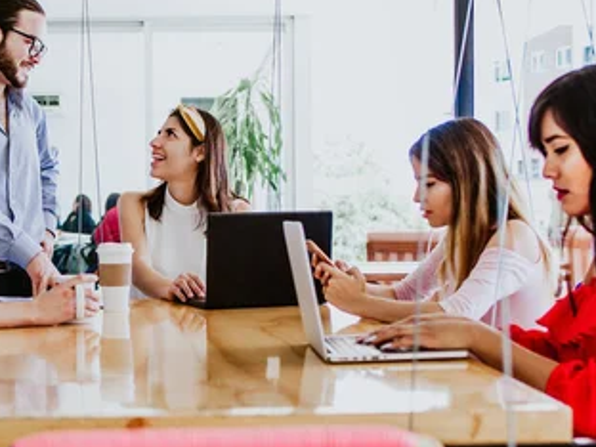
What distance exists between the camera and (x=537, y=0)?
26.4 feet

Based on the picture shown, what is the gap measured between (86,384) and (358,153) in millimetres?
7836

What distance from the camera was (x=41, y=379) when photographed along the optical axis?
133 cm

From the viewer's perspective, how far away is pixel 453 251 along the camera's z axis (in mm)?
2338

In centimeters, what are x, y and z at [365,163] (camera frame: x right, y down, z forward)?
(58, -52, 917)

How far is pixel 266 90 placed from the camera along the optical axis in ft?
27.1

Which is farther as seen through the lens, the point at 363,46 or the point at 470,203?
the point at 363,46

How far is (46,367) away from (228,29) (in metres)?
7.43

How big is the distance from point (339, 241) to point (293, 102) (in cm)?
222

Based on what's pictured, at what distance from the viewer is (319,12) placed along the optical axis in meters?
8.49

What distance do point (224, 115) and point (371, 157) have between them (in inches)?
66.3

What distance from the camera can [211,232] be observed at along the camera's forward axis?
2262 mm

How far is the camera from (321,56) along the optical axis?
8.99m

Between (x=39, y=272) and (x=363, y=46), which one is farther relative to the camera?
(x=363, y=46)

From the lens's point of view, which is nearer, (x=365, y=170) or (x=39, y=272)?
(x=39, y=272)

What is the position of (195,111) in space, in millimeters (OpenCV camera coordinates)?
(-299, -327, 3037)

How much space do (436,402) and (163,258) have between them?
1821mm

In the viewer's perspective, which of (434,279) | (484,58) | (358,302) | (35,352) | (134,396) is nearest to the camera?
(134,396)

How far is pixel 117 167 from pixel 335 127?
1904 mm

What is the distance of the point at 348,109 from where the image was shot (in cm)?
895

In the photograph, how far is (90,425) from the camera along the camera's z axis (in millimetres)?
1083

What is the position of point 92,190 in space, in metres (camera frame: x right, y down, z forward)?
(-1.79, -0.30, 8.94)

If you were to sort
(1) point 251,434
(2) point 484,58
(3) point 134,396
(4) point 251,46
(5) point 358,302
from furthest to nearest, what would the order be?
(4) point 251,46
(2) point 484,58
(5) point 358,302
(3) point 134,396
(1) point 251,434
